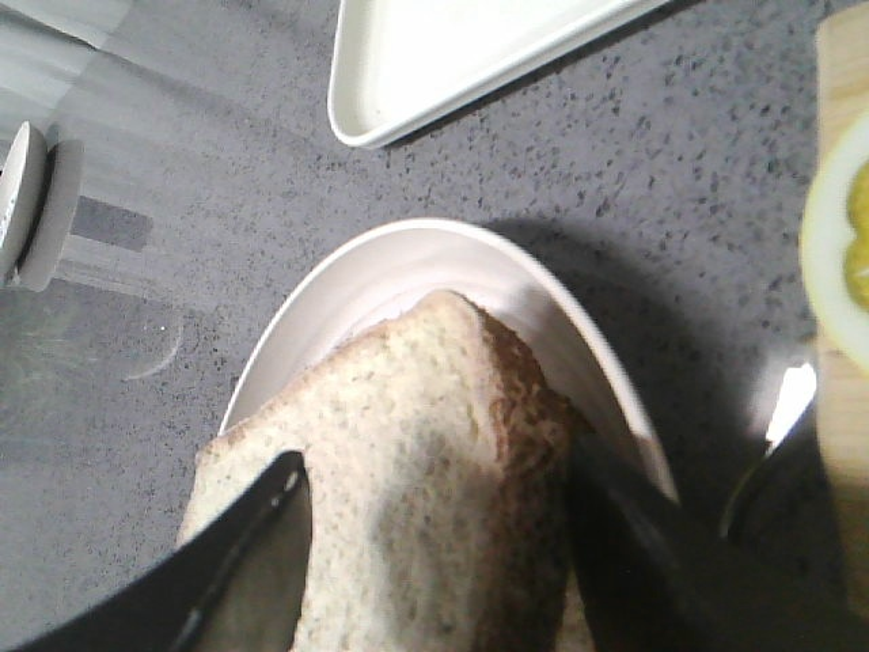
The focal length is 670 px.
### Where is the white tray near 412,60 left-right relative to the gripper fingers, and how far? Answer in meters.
0.011 meters left

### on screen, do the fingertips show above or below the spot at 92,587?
above

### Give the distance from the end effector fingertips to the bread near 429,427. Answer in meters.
about 0.017 meters

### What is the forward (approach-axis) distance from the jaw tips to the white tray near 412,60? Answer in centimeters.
about 17.6 centimeters

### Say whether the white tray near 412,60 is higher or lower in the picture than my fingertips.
higher

